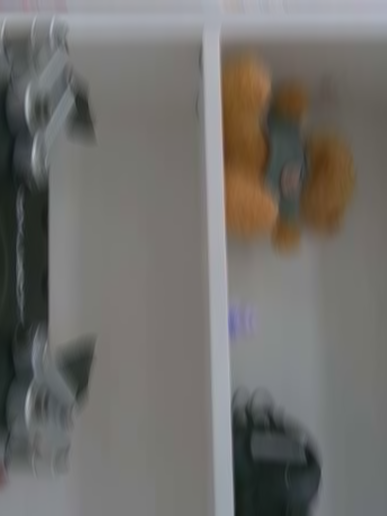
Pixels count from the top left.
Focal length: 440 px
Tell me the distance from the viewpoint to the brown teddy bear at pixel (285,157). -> 22.1 inches
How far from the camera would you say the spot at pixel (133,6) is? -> 17.8 inches
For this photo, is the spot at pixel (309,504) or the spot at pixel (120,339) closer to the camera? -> the spot at pixel (309,504)
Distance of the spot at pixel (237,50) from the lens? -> 19.4 inches
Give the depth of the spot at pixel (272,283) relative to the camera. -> 26.8 inches
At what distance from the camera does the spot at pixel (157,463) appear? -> 26.0 inches
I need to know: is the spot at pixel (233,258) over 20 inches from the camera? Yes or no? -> yes
